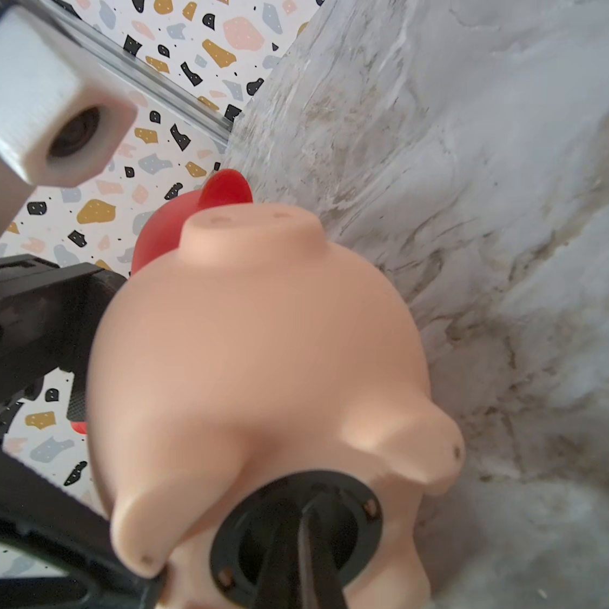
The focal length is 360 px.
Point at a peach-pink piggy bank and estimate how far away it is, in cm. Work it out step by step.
Position in the image: (257, 359)
Edge pixels: (88, 424), (455, 424)
Apparent span = 455 - 88 = 367 px
True span ≈ 8.7 cm
Distance from the camera = focal length * true span / apparent span = 360 * 8.7 / 367 = 8.5 cm
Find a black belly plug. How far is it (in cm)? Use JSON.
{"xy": [229, 545], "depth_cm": 8.2}
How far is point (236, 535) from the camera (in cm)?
8.2
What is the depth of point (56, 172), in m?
0.10
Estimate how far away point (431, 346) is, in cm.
14.4
